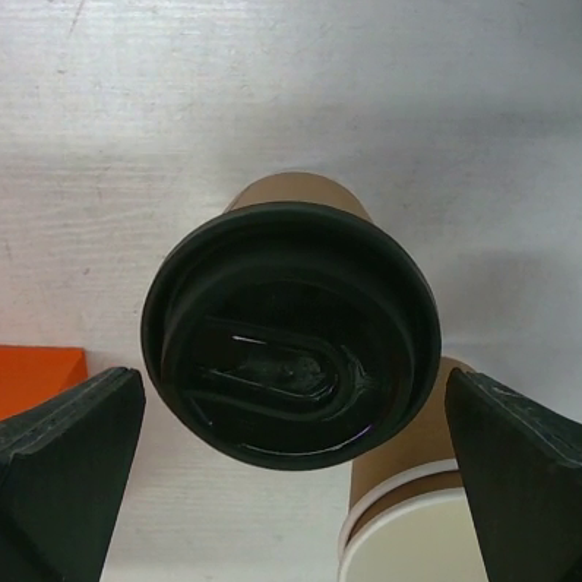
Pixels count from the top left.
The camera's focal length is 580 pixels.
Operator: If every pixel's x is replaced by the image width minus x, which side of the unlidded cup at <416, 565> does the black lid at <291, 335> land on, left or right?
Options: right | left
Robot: right
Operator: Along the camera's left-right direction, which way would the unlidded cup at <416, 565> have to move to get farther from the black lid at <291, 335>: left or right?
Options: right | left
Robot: right
